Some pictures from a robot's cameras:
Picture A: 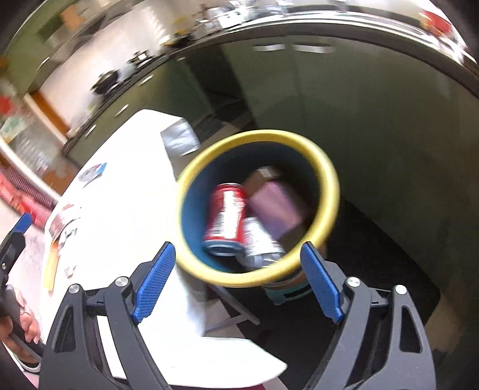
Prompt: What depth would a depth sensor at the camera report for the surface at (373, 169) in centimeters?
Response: ~46.7 cm

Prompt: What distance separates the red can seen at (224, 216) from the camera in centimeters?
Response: ~27.5 cm

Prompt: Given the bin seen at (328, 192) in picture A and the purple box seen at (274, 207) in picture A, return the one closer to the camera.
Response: the bin

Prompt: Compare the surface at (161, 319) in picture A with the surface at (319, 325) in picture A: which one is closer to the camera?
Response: the surface at (161, 319) in picture A

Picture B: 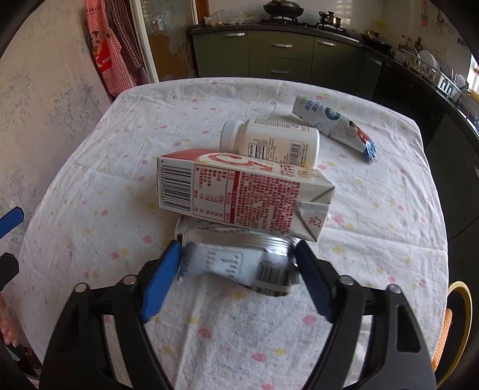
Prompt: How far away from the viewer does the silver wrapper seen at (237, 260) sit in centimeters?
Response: ~10.0 cm

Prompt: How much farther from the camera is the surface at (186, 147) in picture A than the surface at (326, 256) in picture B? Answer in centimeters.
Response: 45.0 cm

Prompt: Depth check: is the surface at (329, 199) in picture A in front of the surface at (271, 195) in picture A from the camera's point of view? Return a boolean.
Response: true

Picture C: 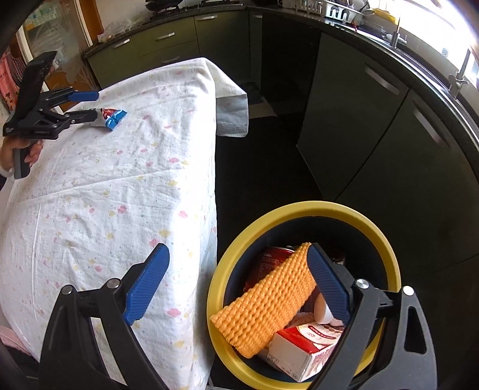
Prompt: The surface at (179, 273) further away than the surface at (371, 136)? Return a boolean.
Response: false

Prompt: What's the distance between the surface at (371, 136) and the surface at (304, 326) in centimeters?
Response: ~53.7 cm

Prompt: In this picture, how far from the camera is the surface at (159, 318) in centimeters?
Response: ~11.4 cm

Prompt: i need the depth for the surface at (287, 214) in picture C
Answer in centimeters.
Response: ~19.7 cm

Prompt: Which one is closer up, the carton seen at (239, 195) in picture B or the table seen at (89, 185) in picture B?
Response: the carton

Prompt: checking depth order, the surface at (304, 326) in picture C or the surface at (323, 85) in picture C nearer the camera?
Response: the surface at (304, 326) in picture C

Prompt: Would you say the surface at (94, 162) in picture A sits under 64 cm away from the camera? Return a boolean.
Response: true

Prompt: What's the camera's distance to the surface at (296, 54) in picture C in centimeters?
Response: ~62.4 cm

